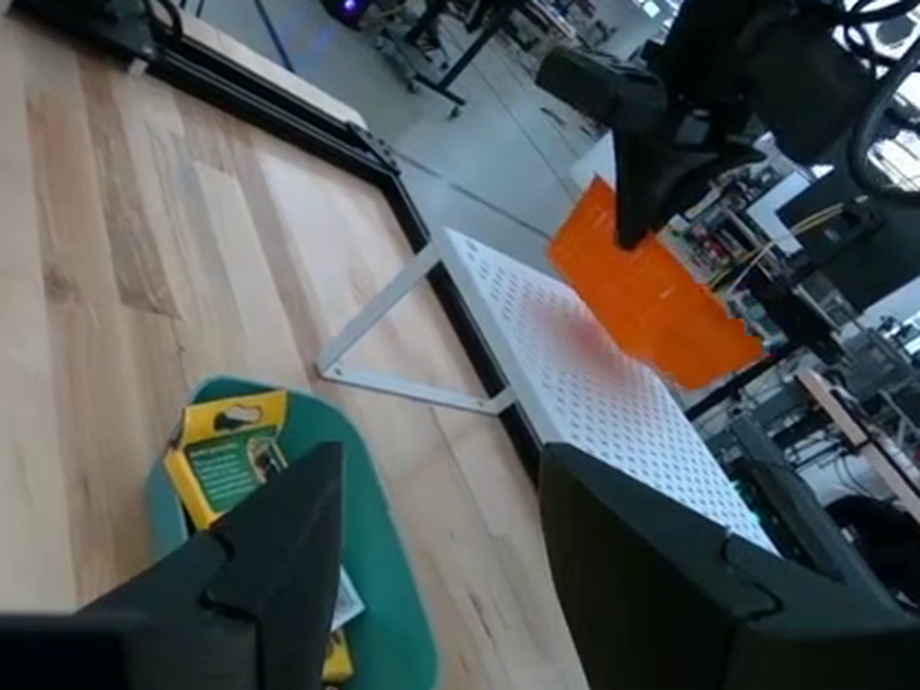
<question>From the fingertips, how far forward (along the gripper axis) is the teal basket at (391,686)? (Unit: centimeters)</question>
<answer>14.5 centimetres forward.</answer>
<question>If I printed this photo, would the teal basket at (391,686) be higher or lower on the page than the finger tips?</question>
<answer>The teal basket at (391,686) is lower in the photo.</answer>
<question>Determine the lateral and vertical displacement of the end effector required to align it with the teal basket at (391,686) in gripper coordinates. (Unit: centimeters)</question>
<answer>Go 0.4 centimetres left and 19.2 centimetres down.</answer>
